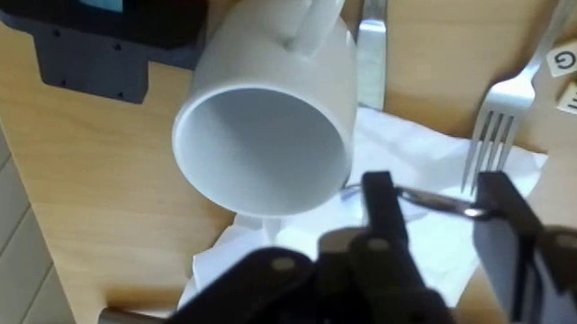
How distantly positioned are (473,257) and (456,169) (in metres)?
0.088

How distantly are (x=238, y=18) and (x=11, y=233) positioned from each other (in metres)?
0.854

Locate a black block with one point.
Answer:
(100, 26)

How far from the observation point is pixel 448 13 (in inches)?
13.83

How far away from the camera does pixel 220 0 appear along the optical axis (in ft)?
1.204

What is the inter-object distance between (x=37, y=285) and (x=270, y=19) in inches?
31.42

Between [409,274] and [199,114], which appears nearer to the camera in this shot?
[409,274]

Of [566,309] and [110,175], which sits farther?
[110,175]

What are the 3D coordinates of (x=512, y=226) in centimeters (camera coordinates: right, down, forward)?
(4.7, 1.3, 13.6)

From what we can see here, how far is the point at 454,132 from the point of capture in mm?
410

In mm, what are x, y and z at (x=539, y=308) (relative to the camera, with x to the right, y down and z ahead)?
(48, 28, 125)

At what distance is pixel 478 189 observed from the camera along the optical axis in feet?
0.532

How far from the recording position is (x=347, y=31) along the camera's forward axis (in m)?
0.356

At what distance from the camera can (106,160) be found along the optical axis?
0.472 m

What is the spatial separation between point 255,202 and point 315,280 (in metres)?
0.205

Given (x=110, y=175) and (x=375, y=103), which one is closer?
(x=375, y=103)

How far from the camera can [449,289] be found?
504 millimetres

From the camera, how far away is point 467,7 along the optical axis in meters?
0.347
